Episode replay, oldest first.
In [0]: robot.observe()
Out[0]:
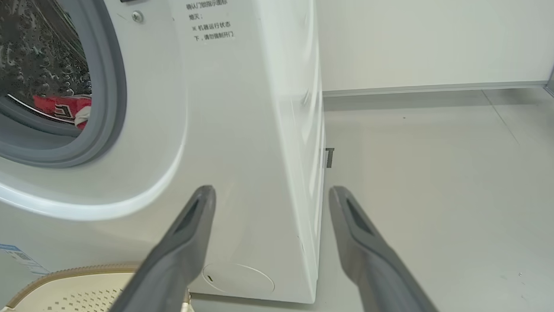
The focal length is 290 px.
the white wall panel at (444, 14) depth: 66.6cm
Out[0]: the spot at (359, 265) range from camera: 7.7cm
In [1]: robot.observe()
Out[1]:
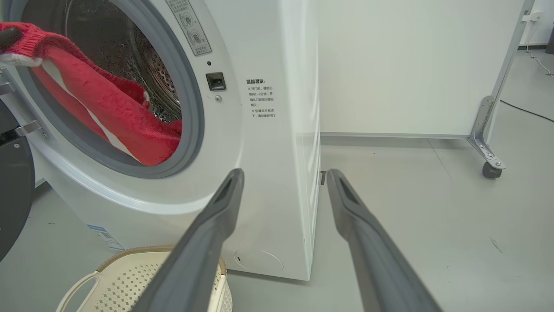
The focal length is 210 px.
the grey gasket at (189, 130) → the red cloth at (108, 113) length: 10.6cm
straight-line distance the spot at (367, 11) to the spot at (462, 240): 66.3cm
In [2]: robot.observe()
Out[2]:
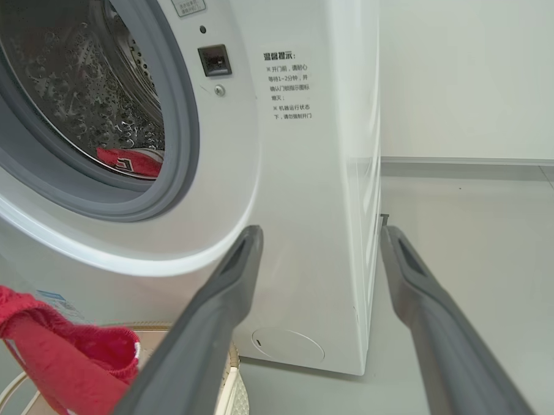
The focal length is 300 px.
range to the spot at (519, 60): 56.8cm
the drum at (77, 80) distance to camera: 53.9cm
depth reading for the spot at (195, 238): 35.2cm
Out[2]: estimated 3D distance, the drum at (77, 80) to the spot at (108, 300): 37.4cm
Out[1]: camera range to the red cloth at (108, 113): 27.5cm
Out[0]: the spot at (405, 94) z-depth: 88.8cm
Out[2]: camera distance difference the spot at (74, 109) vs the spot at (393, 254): 40.3cm
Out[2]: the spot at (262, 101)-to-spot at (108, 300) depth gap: 27.4cm
